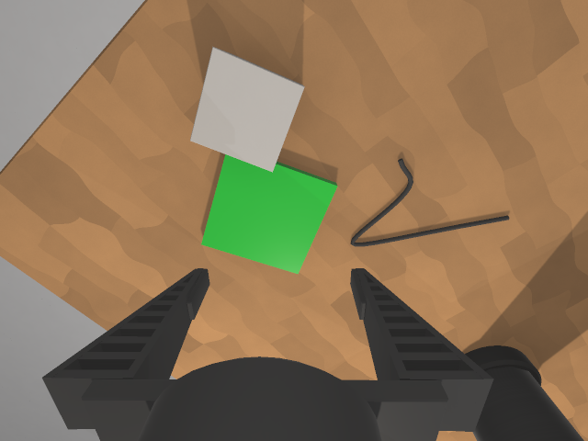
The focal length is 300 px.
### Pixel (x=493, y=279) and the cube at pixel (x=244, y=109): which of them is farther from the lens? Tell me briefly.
Looks like pixel (x=493, y=279).

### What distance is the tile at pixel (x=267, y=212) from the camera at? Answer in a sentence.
It's about 23.4 cm away.

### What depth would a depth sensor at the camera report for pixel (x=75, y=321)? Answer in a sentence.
I'd say 122.1 cm.

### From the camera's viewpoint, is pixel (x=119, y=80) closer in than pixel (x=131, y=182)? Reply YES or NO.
YES.

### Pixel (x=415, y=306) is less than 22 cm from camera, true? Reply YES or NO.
NO.

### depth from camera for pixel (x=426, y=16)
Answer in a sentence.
It's about 18.6 cm away.

